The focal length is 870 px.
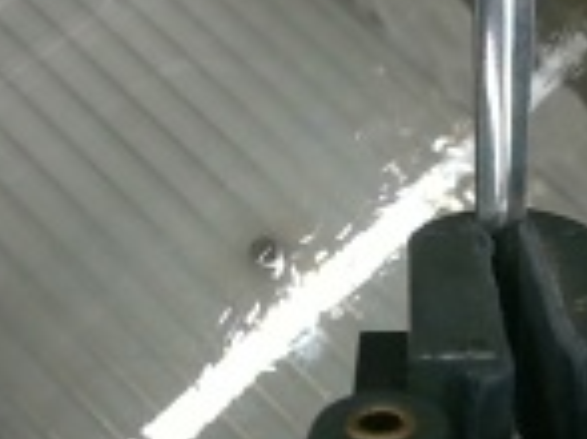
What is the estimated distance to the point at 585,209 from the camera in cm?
23.6

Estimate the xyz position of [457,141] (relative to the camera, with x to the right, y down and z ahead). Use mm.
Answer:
(47, -22, 245)

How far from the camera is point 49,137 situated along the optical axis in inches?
9.62

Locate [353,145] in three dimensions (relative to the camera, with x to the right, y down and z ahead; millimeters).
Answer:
(17, -21, 244)

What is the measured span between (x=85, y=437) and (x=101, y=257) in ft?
0.15

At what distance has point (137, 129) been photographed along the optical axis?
0.25m

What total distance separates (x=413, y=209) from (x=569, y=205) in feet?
0.15

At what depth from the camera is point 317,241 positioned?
23.2 centimetres

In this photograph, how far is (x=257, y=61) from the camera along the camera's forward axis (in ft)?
0.84

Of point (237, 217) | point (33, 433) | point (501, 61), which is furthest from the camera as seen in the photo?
point (237, 217)

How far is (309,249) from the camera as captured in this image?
231 mm

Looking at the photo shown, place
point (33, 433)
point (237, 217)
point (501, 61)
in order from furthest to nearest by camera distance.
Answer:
point (237, 217), point (33, 433), point (501, 61)

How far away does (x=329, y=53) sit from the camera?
10.13 inches

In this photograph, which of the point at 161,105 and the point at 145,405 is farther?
the point at 161,105

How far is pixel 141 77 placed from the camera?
0.25 meters

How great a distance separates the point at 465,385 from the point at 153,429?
0.495 ft

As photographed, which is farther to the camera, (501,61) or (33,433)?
(33,433)

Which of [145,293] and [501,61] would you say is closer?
[501,61]

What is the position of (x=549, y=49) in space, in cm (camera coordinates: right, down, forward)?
(6.4, -4.3, 21.1)

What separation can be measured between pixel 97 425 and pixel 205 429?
25 mm

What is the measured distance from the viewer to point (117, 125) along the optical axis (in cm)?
24.6

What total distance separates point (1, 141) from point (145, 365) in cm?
7.4
